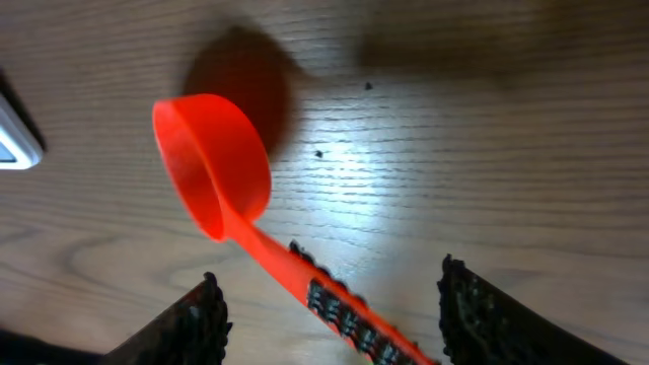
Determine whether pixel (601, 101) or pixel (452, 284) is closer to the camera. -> pixel (452, 284)
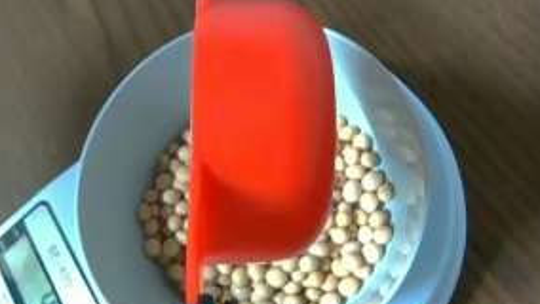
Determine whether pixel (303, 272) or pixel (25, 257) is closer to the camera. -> pixel (303, 272)
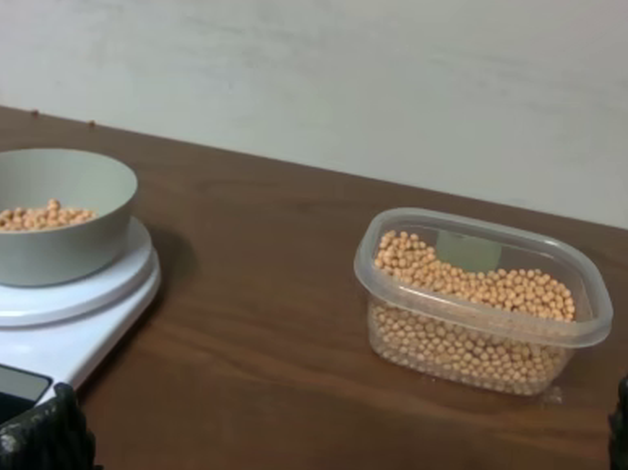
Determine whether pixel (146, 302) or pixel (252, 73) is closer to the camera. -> pixel (146, 302)
